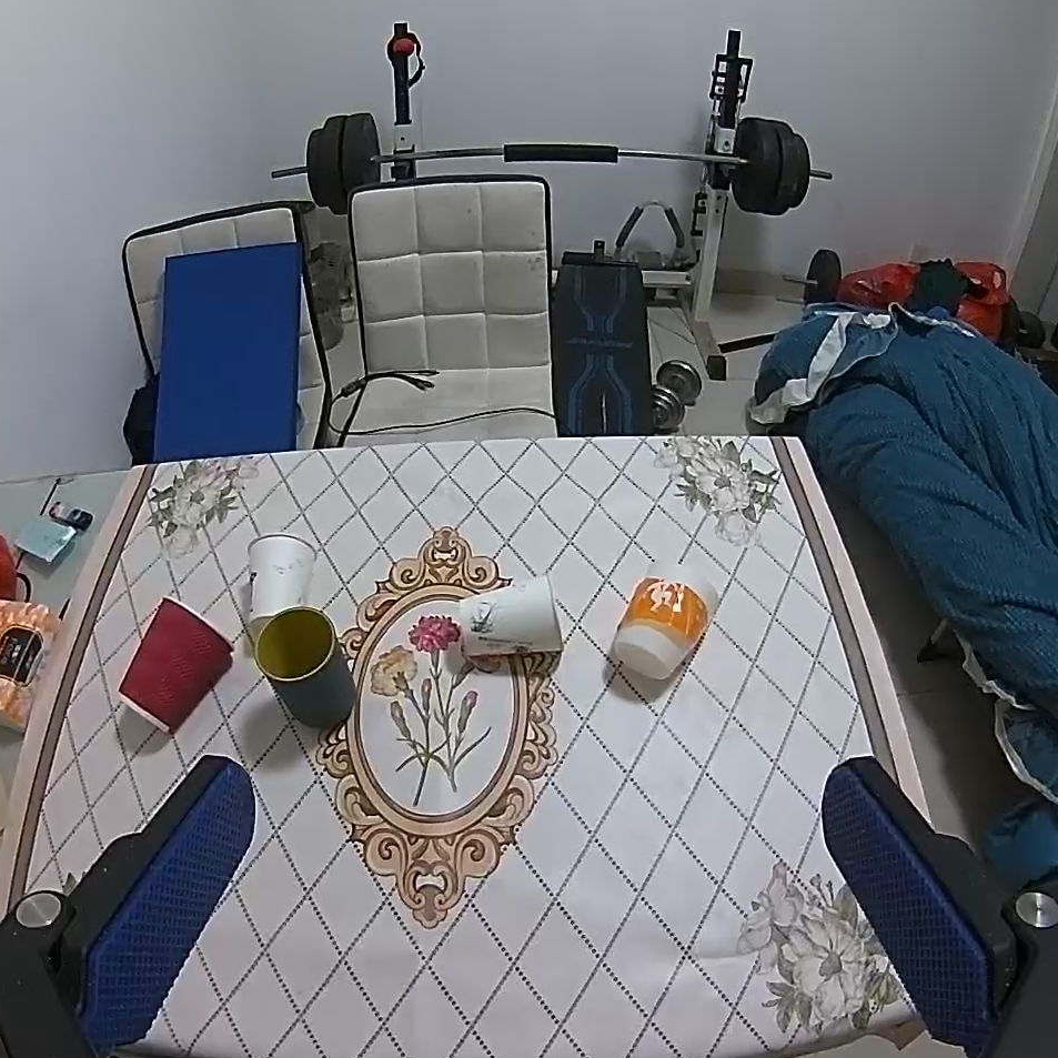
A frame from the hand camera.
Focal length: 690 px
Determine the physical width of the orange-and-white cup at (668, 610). 2.9 inches.
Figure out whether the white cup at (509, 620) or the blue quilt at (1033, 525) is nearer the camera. The white cup.
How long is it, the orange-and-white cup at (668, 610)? 4.3 inches.
